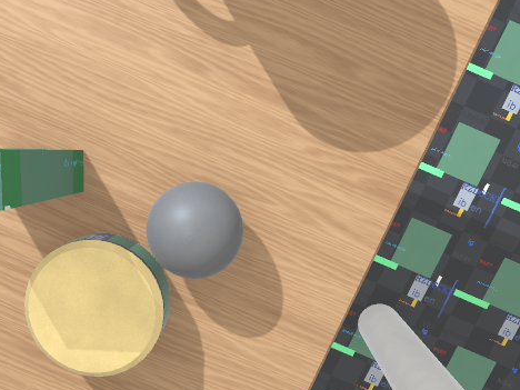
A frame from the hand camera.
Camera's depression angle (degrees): 86
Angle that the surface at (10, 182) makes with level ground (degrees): 90
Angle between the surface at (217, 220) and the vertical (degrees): 52
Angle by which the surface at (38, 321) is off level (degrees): 0
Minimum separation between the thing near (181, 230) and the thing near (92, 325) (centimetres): 0.7
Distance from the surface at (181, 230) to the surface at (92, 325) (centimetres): 8.6
